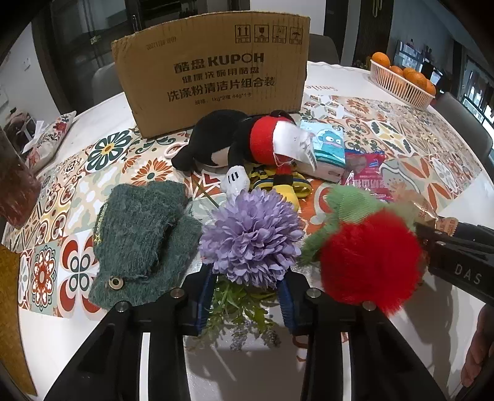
Does the purple flower located at 249,245 fit in 2 cm of space side to side?
=> no
Looking at this photo, what's the depth of the purple flower located at 249,245?
=> approximately 9.0 cm
dist the brown cardboard box located at 181,70 to the purple flower located at 249,245?
=> approximately 19.8 cm
